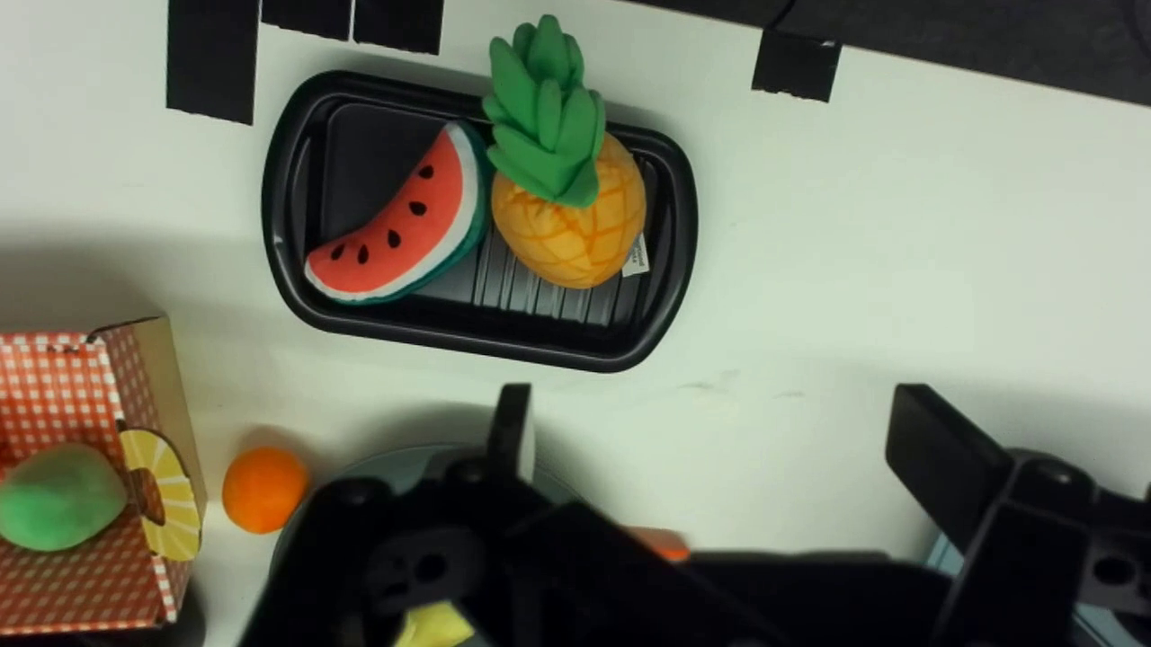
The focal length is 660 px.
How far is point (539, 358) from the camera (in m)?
0.416
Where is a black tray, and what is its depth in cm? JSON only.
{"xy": [361, 122], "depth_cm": 39.7}
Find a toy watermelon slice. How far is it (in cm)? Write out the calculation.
Pixel: (378, 263)
Edges: (388, 202), (448, 266)
Apparent size = √((448 - 388)² + (266 - 202)²) = 88 px
Physical size ≈ 4.9 cm
Distance = focal length × physical size / apparent size = 660 × 4.9 / 88 = 36.8 cm
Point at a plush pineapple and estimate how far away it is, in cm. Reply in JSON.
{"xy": [569, 199], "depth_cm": 31.0}
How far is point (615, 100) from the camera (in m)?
0.400
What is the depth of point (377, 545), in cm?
9.8
